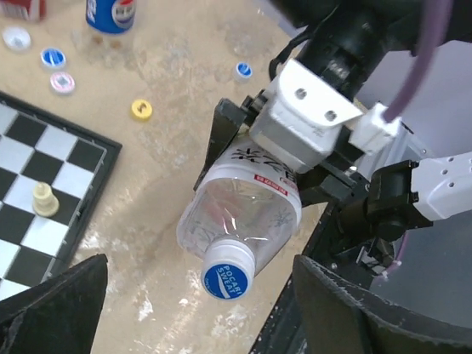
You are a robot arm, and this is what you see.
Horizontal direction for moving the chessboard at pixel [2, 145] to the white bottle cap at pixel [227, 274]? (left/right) right
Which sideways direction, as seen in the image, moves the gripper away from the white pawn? right
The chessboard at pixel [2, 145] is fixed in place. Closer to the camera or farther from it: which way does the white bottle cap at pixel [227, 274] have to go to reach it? farther
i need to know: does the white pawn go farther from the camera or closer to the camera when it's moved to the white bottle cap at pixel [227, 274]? closer
